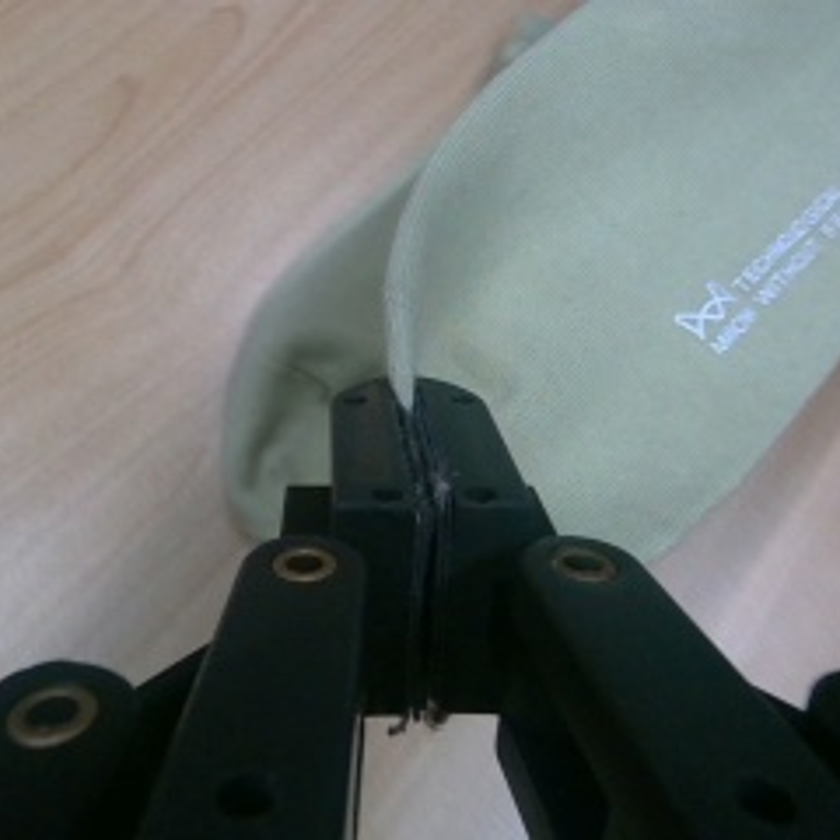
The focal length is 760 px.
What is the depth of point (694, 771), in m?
0.050
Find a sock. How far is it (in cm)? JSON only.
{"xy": [659, 208], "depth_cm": 12.5}
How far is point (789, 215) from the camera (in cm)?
12.6
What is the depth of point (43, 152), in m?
0.206
